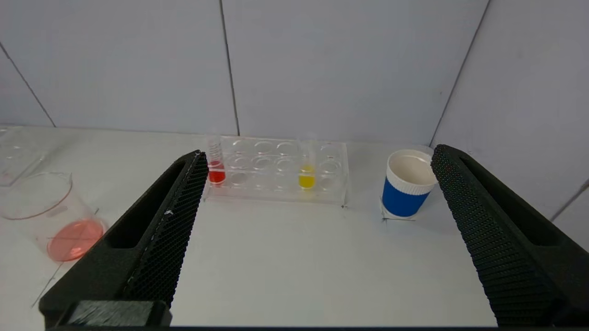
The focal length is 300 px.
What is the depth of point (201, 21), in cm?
47.3
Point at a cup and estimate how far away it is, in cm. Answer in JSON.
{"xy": [410, 180], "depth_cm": 44.9}
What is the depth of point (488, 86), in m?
0.43
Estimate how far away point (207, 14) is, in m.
0.47
